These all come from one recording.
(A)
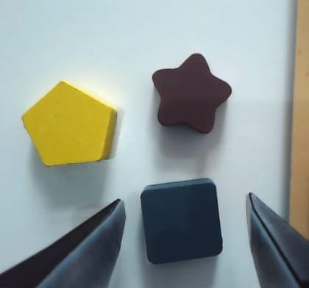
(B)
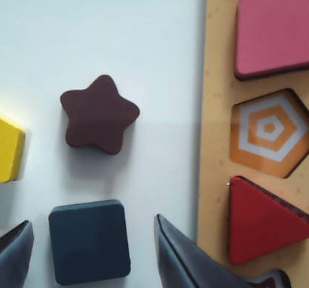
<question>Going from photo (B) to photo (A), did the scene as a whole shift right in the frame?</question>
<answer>Yes.</answer>
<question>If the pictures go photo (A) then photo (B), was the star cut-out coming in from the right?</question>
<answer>Yes.</answer>
